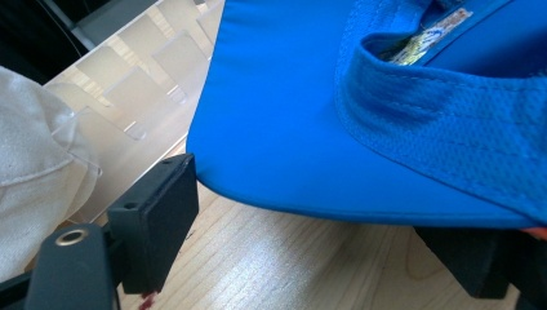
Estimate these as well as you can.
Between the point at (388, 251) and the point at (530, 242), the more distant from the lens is the point at (388, 251).
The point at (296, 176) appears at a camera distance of 84 mm.
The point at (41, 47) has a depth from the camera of 1372 mm.
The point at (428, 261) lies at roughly 128 mm from the camera.
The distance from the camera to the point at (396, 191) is 68 mm.
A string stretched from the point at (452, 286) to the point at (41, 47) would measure 1846 mm.
